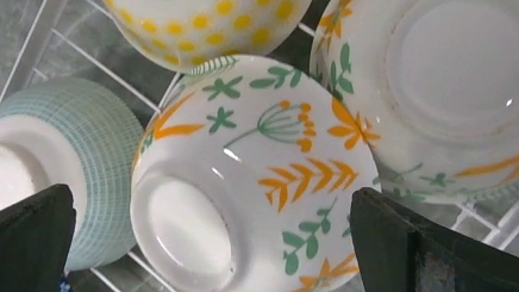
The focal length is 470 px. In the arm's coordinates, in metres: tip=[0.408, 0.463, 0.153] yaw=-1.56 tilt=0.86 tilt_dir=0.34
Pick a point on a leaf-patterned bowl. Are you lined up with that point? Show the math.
Leaf-patterned bowl: at (250, 166)
Spot straight below the gripper: (240, 181)
Gap right in the picture ≈ 0.002 m
Gap up in the picture ≈ 0.005 m
Picture right, in the arm's axes = (cos(yaw), sin(yaw)) = (cos(-1.56), sin(-1.56)) = (0.011, -1.000)
Picture up, in the arm's axes = (-sin(yaw), cos(yaw)) = (1.000, 0.011)
Move = gap right · picture right + gap up · picture up = 0.002 · (0.011, -1.000) + 0.005 · (1.000, 0.011) = (0.005, -0.002) m
Target = tip + move = (0.408, 0.463) + (0.005, -0.002) = (0.413, 0.461) m
Distance to move = √(0.005² + (-0.002)²) = 0.005 m
Lined up (within 0.02 m)? 0.005 < 0.02, so yes
